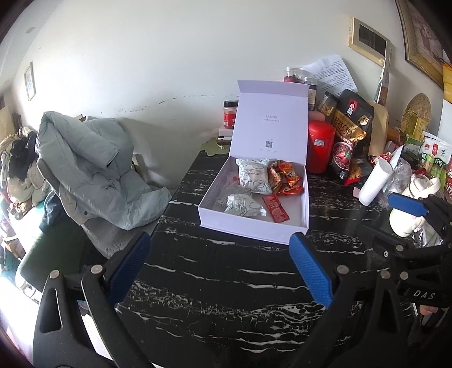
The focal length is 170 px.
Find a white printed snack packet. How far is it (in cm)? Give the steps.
Pixel: (240, 205)
Opposite edges: (227, 202), (264, 209)
Span in pixels = sqrt((264 - 227)^2 + (209 - 202)^2) = 38 px
True span ≈ 7.8 cm
Distance from the camera = focal length * true span / span in pixels = 170 * 7.8 / 38 = 34.9 cm
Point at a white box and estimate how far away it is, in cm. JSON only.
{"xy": [270, 128], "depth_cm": 47.9}
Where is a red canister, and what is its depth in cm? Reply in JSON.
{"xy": [321, 138], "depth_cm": 42.8}
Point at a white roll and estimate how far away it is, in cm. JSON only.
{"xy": [364, 196], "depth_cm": 36.6}
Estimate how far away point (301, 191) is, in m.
0.429
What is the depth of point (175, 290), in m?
0.262
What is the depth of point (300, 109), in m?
0.457
